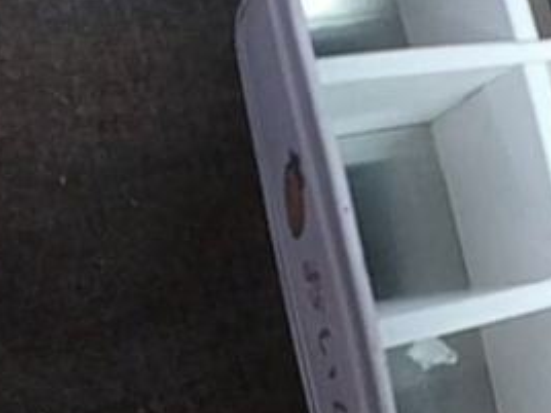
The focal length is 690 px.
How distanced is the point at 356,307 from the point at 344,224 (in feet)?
0.043

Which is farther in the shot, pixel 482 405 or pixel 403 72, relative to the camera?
pixel 482 405

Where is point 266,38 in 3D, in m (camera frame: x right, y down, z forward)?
(-0.002, -0.033, 0.135)

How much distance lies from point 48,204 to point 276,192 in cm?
5.4

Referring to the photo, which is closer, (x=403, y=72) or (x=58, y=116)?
(x=403, y=72)

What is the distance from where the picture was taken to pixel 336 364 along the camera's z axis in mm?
130

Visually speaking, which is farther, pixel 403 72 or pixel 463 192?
pixel 463 192

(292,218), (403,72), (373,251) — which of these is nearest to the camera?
(403,72)

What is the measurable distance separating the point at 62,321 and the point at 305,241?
61 millimetres

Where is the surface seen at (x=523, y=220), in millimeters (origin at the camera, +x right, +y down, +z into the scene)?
(51, 3, 135)

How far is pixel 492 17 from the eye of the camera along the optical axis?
133 mm

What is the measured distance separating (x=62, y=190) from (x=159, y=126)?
0.027 meters

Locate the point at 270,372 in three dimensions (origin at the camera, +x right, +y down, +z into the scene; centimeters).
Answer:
(-0.1, 3.9, 15.9)

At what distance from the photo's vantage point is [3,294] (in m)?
0.152

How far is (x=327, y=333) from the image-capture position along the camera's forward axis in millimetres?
132

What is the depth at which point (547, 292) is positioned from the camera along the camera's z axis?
0.387 ft

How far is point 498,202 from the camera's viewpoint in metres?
0.144

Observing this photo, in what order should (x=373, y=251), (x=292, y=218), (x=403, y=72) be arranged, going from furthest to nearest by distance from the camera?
1. (x=373, y=251)
2. (x=292, y=218)
3. (x=403, y=72)

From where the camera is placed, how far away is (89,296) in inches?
6.09

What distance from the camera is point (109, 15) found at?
0.544 ft

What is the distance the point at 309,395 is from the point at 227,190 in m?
0.052

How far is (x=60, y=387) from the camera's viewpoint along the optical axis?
5.93 inches

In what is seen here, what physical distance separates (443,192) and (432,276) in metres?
0.021
